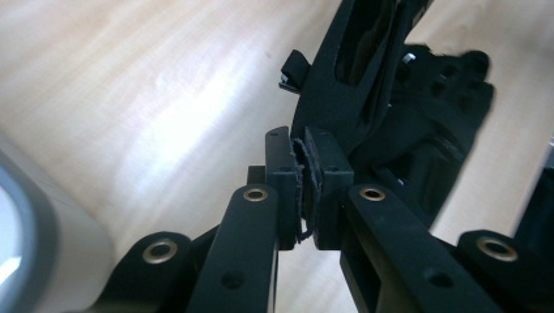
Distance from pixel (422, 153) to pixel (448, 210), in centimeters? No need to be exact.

The distance of pixel (448, 210) from pixel (422, 153) is about 5 cm.

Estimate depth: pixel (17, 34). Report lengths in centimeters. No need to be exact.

The distance from the camera to pixel (17, 34) is 22 cm.

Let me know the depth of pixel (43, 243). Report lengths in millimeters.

Pixel (43, 243) appears at a camera distance of 98 mm.

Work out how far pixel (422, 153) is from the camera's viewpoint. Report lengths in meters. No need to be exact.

Relative to the camera, pixel (422, 153) sits at a depth of 0.21 m.

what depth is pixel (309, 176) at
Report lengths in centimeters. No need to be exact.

The estimated depth of pixel (309, 176) from the camera is 10 cm.

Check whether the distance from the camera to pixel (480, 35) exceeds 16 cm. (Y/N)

Y

